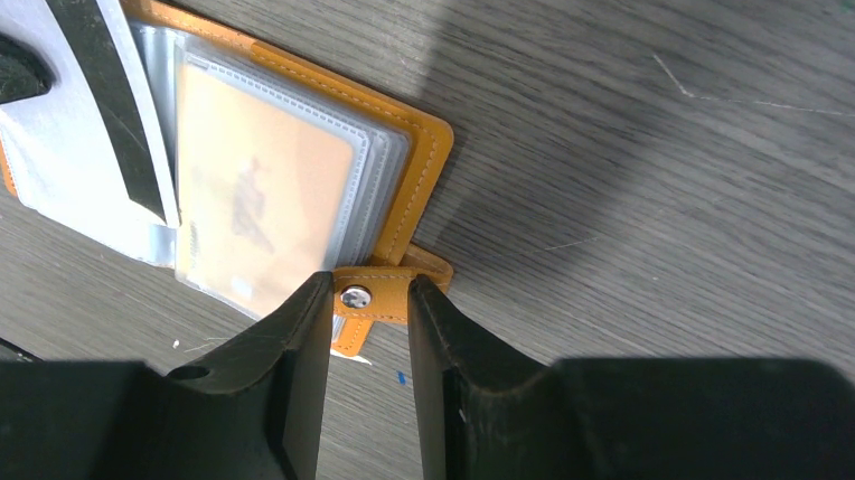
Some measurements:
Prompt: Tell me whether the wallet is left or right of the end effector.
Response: Pretty sure it's right.

